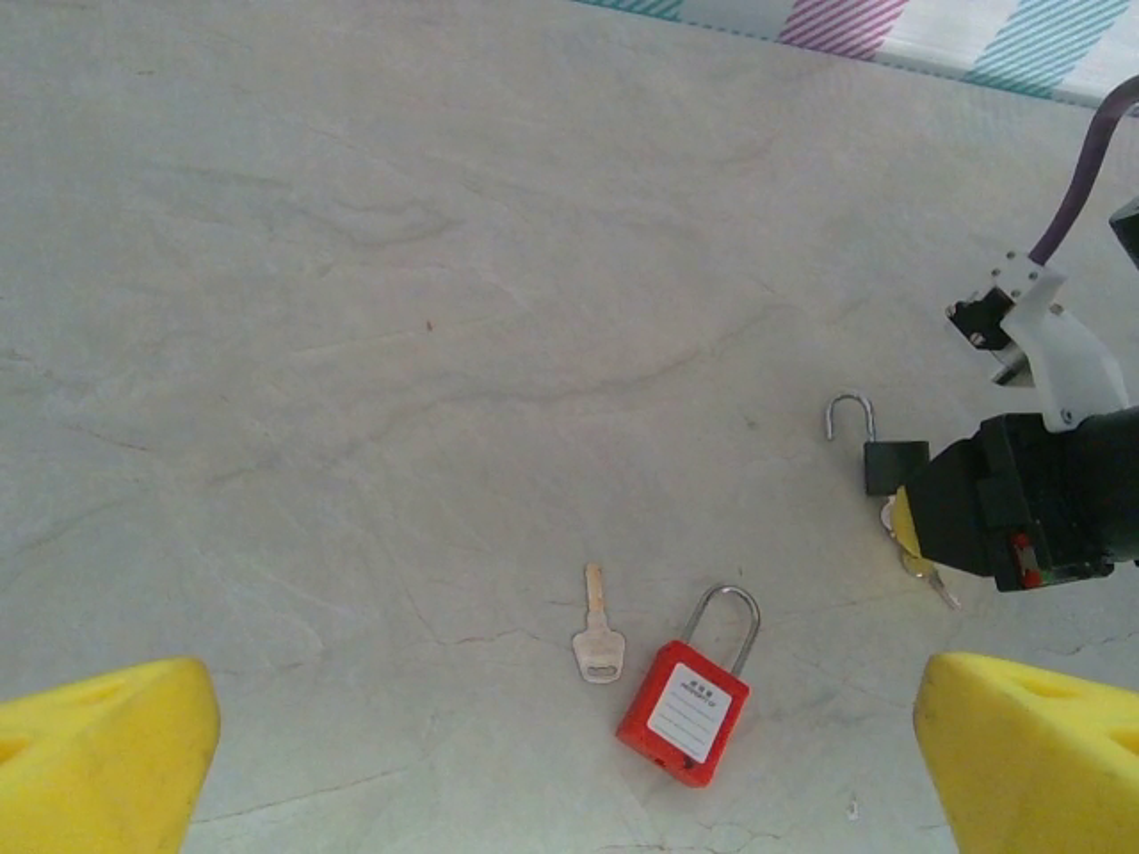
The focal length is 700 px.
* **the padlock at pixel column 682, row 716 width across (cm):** 4.0
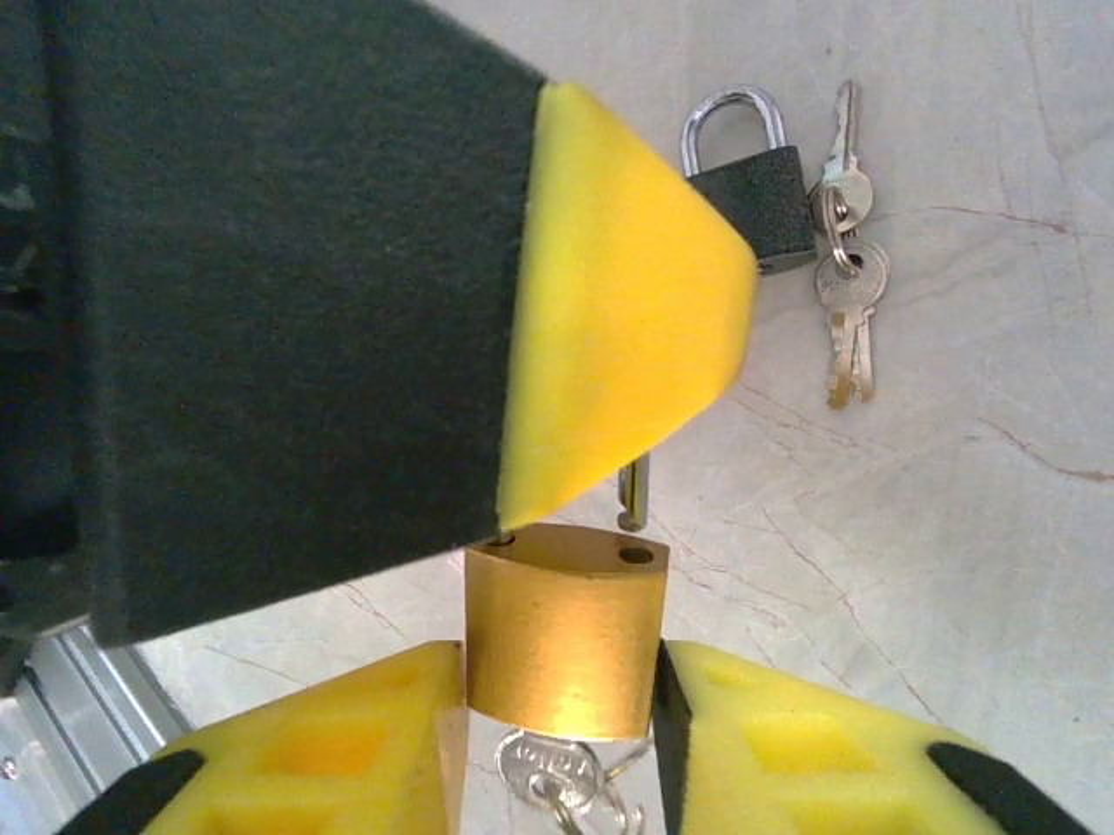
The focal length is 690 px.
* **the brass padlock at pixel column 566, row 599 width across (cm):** 2.3
